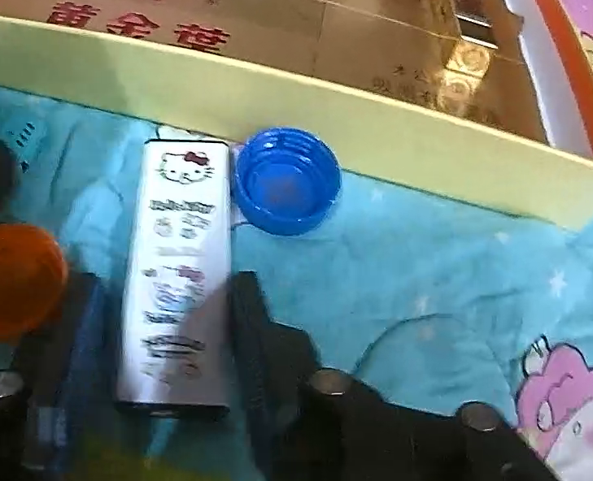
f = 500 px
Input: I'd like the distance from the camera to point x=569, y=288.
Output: About 154 millimeters.
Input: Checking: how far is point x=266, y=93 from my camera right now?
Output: About 136 millimeters.
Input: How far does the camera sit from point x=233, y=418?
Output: About 115 millimeters.
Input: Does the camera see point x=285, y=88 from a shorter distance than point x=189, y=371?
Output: No.
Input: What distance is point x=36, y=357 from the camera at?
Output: About 82 millimeters.
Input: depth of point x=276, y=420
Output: About 79 millimeters.
